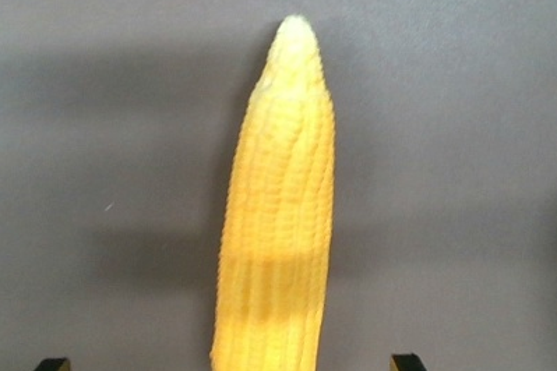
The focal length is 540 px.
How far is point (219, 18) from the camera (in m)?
0.244
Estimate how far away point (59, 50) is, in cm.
24.9
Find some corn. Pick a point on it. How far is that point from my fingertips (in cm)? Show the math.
Where the fingertips would meet: at (232, 364), depth ~ 16.4 cm
Corn: at (279, 214), depth ~ 22.2 cm
Ahead = object depth - fingertip depth = 22.2 - 16.4 = 5.8 cm
Right of the fingertips ~ 1.5 cm
Down from the fingertips ~ -4.1 cm
Straight-line distance = sqrt(ahead**2 + right**2 + down**2) = sqrt(5.8**2 + 1.5**2 + (-4.1)**2) = 7.3 cm
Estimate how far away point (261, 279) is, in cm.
22.7
